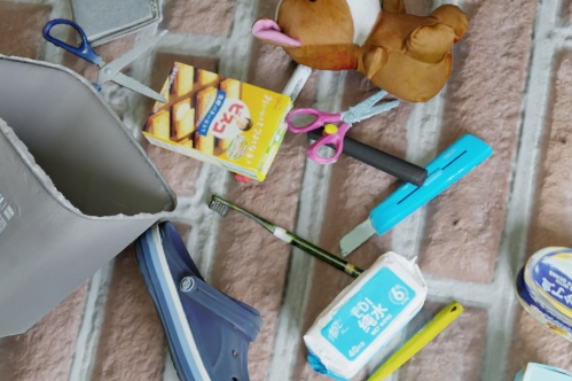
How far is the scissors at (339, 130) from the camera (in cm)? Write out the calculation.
Edge pixels: (286, 126), (400, 102)
Real size across the view ≈ 11.9 cm
Apparent size = √((400 - 286)² + (126 - 102)²) = 116 px
Focal length ≈ 1050 px
Distance = focal length × real size / apparent size = 1050 × 11.9 / 116 = 107.7 cm
